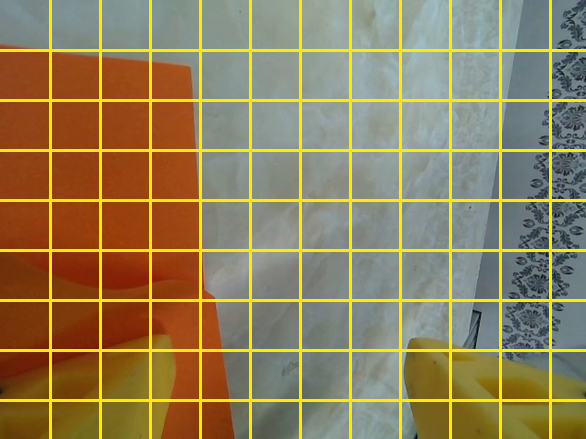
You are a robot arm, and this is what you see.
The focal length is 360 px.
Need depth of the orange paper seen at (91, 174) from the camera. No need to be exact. About 7cm
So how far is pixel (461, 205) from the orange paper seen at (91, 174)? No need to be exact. About 35cm
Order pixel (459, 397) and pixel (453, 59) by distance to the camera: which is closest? Pixel (459, 397)
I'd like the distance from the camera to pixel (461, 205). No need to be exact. About 35cm
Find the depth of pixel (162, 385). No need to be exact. About 9cm
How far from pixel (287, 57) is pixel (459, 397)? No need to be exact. About 11cm
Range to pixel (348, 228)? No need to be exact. About 17cm
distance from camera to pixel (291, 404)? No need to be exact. About 16cm
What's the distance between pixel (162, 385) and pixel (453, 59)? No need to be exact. About 27cm
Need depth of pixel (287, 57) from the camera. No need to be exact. About 12cm
